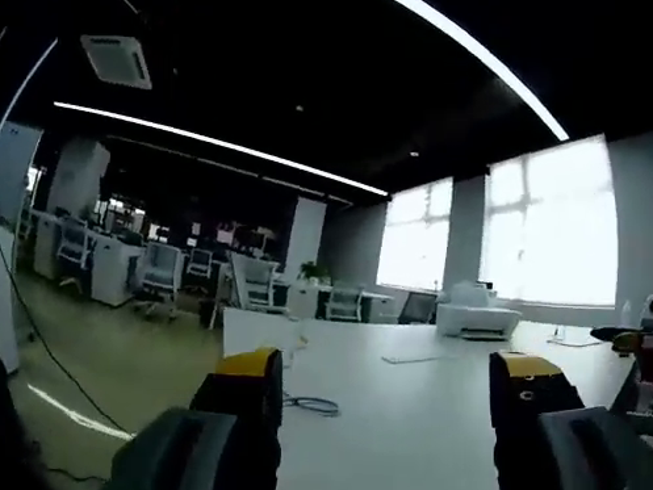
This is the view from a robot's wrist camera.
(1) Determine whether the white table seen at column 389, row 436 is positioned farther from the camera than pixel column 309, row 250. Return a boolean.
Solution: False
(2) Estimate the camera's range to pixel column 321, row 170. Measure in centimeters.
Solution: 445.0
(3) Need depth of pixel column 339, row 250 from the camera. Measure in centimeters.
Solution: 636.1
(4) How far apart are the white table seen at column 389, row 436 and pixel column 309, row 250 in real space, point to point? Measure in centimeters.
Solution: 567.4
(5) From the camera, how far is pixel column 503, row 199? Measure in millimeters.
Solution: 2918
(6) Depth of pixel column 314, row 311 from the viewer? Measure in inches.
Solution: 136.4
